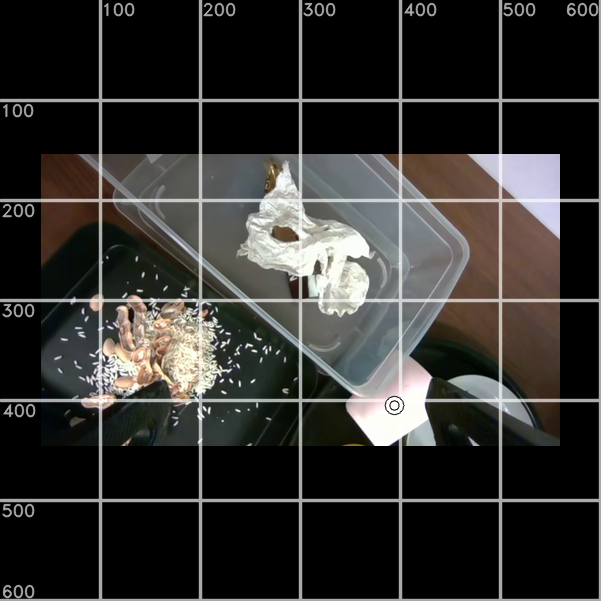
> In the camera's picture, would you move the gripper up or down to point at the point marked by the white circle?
down
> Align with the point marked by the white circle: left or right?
right
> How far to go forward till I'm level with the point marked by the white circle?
12.2 cm
